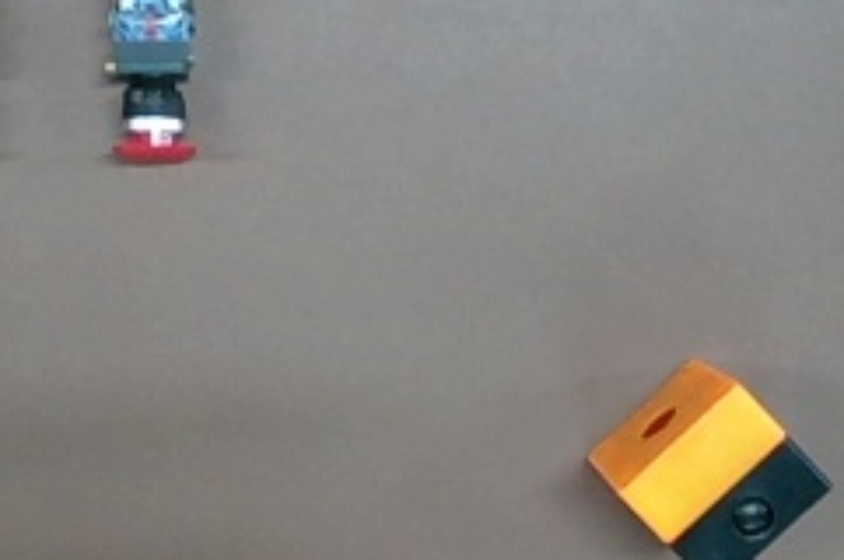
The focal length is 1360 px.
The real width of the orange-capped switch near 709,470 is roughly 0.086 m.
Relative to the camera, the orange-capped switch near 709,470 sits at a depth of 0.595 m.
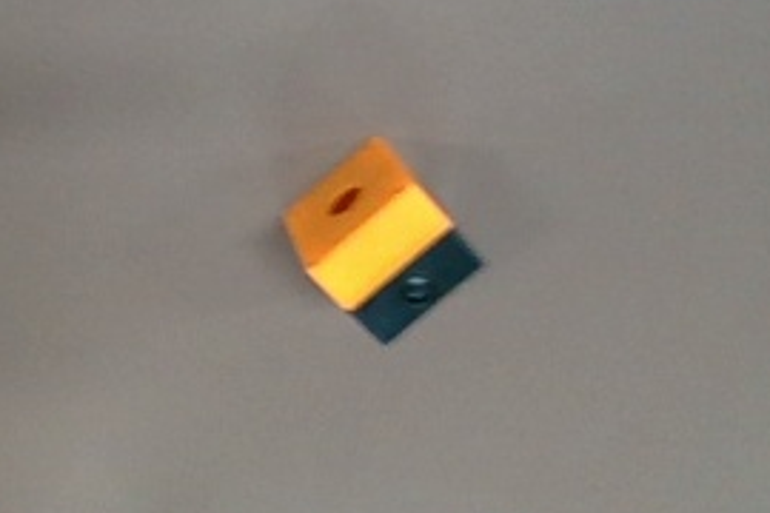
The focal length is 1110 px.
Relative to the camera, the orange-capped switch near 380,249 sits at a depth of 0.572 m.
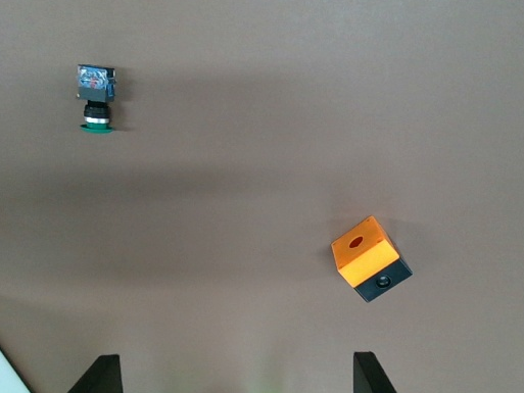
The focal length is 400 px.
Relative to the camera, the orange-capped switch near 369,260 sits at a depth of 0.495 m.
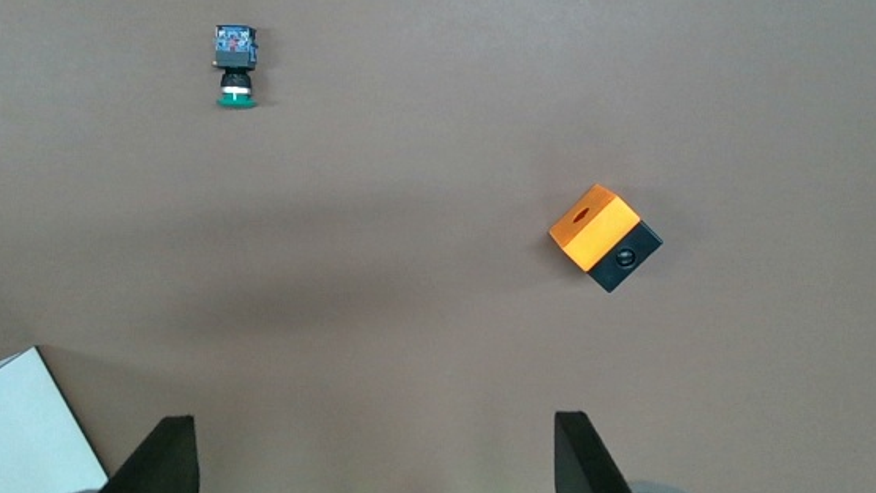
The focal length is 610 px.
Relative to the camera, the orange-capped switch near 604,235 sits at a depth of 0.572 m.
